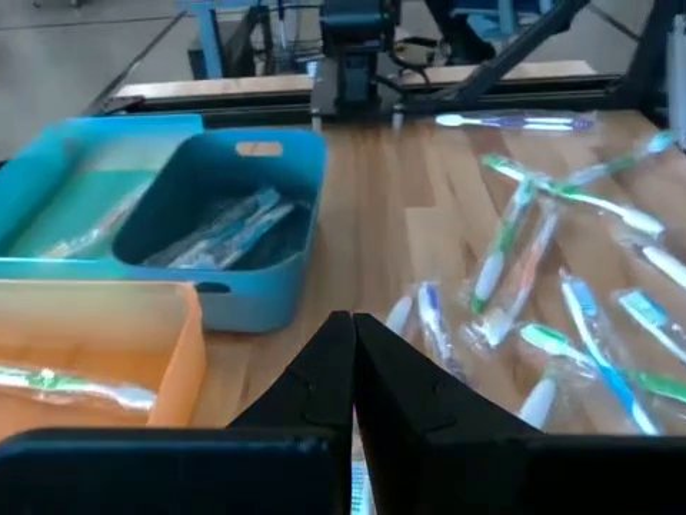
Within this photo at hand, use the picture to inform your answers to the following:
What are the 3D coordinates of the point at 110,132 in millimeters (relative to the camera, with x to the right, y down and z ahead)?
(-280, -151, 536)

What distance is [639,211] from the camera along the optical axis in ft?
1.486

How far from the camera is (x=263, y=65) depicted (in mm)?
2339

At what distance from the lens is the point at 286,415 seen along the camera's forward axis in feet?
0.199

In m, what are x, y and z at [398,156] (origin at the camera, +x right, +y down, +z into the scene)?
(0.064, -0.120, 0.559)

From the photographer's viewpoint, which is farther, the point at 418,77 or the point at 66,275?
the point at 418,77

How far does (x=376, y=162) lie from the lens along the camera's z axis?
21.75 inches

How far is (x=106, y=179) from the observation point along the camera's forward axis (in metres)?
0.543

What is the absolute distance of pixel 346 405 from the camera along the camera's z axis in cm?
6.5

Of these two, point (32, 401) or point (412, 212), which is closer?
point (32, 401)

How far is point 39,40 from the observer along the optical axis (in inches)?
161.94

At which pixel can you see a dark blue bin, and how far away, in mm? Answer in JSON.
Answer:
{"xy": [232, 229], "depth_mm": 408}

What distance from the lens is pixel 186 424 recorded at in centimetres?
29.8

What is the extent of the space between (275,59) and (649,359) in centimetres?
236.6

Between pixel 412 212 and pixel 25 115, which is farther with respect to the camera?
pixel 25 115

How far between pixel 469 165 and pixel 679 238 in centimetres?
20.8

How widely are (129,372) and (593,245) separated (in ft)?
1.322

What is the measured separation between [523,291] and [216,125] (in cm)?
46.0
